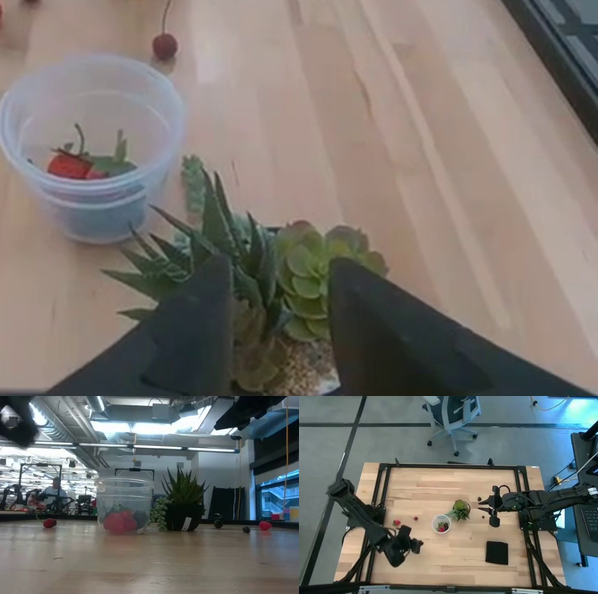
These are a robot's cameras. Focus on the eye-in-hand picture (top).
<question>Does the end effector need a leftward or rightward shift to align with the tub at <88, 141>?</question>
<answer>left</answer>
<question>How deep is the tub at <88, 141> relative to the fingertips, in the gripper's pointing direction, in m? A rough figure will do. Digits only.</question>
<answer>0.27</answer>
